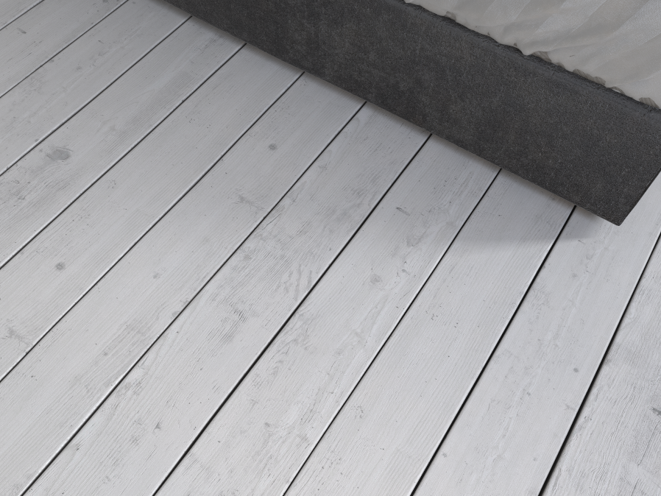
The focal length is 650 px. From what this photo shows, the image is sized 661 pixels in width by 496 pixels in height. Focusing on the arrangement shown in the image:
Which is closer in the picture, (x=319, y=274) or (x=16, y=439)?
(x=16, y=439)

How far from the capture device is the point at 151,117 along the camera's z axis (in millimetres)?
1472

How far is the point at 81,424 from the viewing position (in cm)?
111

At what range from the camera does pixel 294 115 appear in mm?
1488

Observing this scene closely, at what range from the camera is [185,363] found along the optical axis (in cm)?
117

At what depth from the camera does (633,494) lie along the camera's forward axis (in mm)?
1075

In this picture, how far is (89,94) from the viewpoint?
4.93 feet

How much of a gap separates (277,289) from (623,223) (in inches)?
28.8

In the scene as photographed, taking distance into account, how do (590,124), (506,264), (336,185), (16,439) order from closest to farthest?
(16,439), (590,124), (506,264), (336,185)

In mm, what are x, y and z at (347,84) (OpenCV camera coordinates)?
(37, -367, 1459)

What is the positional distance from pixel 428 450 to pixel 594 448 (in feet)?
0.93

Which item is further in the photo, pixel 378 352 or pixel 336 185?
pixel 336 185

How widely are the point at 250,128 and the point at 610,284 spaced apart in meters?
0.82

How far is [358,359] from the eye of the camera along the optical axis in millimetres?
1181

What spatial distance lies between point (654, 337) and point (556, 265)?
22 centimetres

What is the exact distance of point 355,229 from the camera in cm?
133

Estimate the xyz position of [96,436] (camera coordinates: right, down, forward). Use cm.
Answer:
(-39, 32, 109)

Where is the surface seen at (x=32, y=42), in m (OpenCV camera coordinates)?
(-0.73, -0.50, 1.58)

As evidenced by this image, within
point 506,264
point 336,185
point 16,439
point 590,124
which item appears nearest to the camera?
point 16,439

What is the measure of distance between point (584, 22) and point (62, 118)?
1094mm

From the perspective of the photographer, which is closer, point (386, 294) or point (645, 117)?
point (645, 117)

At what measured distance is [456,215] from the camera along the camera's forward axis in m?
1.35

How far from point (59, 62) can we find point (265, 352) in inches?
35.5
